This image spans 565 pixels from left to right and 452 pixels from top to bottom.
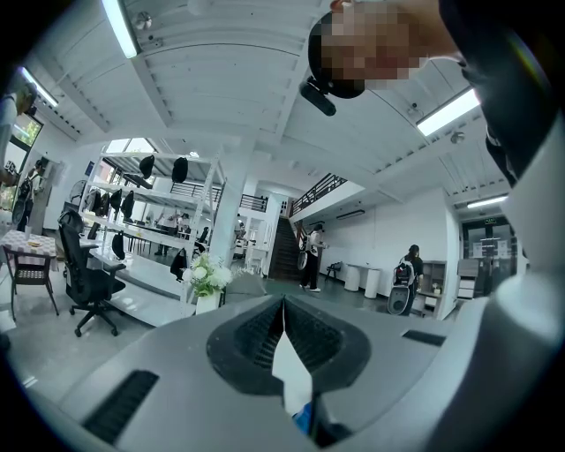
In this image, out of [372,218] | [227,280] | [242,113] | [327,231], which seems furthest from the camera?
[327,231]

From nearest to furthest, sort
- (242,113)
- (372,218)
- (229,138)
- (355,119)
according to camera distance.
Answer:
(355,119) < (242,113) < (229,138) < (372,218)

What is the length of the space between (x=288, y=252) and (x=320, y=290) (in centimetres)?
153.6

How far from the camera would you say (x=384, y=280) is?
2505 mm

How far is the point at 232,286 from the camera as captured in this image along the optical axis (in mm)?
1423

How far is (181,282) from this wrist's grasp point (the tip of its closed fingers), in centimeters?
124.2

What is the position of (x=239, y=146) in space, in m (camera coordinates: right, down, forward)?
(-0.564, -1.142, 1.616)

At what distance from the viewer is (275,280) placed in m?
3.303

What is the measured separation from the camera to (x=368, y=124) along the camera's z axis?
1.229 m

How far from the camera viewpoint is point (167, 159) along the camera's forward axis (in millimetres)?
1027

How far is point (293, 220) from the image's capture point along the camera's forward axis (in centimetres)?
510.9

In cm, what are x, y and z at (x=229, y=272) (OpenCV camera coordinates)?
(-16.9, 14.3, 40.8)

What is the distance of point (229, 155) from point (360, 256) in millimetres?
5173

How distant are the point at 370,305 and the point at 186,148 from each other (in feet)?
24.633

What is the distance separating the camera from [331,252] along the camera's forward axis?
451.5 cm

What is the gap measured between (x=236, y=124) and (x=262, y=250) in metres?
2.859

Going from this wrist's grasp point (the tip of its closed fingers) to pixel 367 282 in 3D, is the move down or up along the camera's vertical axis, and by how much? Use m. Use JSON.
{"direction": "down", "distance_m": 1.185}

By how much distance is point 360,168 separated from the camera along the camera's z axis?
204.7cm

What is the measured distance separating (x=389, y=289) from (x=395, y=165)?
2.526m

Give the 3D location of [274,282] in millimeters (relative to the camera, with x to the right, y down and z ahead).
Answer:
(-157, 1290, 3029)

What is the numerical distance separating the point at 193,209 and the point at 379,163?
2.913m

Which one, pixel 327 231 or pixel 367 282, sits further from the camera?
pixel 327 231

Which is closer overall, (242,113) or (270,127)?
(242,113)

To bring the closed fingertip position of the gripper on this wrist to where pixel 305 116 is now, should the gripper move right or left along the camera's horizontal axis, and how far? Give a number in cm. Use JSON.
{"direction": "right", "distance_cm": 31.2}

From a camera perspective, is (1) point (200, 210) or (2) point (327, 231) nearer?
(1) point (200, 210)

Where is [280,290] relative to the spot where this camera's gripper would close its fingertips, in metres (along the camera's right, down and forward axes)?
(-0.017, 1.219, 2.506)

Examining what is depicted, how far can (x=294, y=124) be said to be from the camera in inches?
59.93
